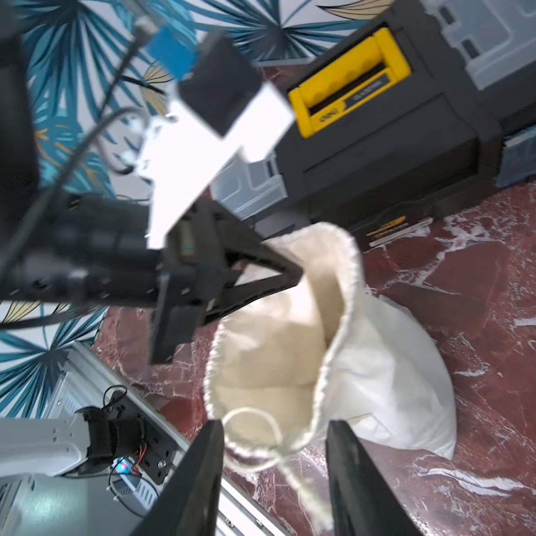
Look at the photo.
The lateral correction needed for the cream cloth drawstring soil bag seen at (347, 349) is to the right.
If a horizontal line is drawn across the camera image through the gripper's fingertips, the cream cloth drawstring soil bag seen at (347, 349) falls above it.
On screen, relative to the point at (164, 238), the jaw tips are lower.
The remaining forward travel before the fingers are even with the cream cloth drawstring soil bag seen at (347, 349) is 3.0 in.
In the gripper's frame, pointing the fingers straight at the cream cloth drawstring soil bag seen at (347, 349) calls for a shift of 1.7 in to the right and 1.4 in down.
